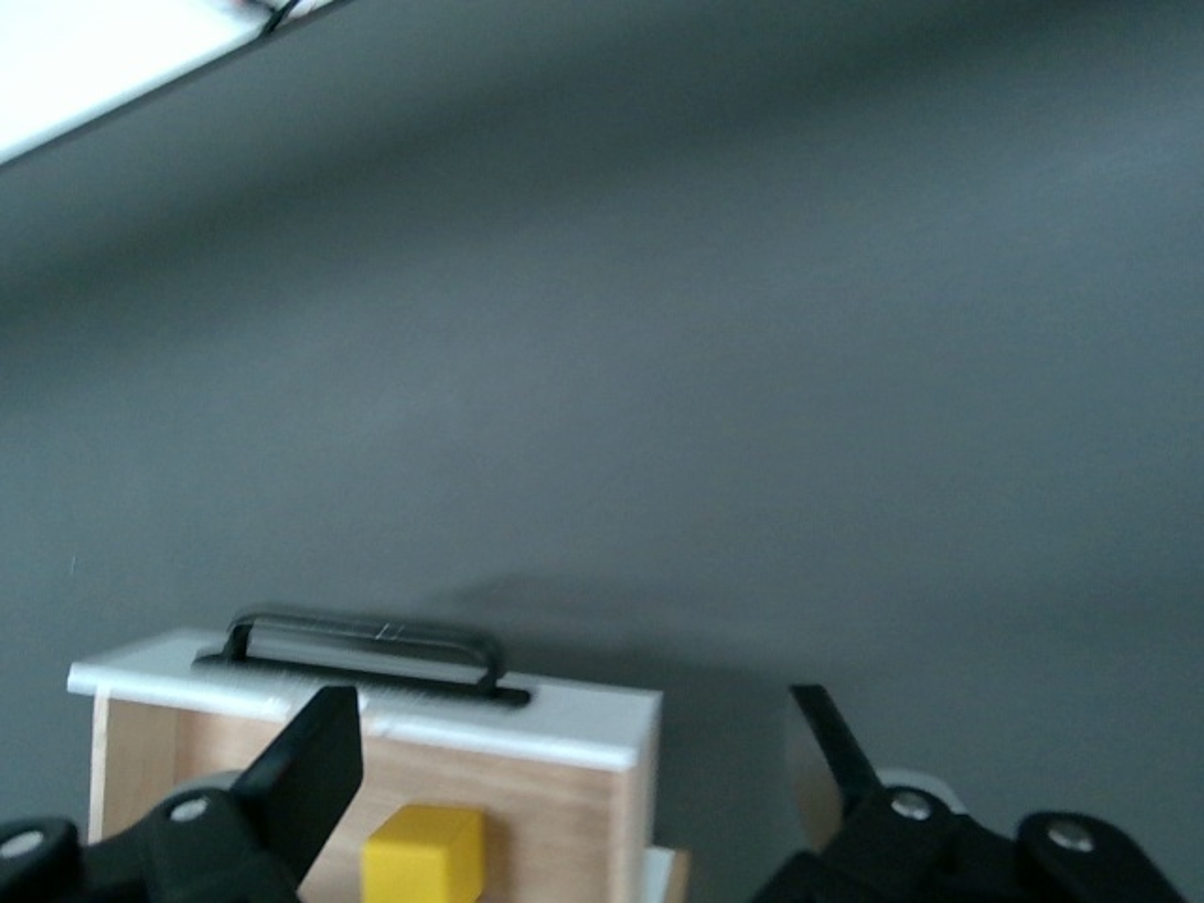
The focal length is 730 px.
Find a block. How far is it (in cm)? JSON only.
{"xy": [424, 851], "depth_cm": 38.2}
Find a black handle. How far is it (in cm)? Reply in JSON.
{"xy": [367, 638], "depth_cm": 41.5}
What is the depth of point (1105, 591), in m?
0.451
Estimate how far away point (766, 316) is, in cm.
47.9
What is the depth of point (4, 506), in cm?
60.9
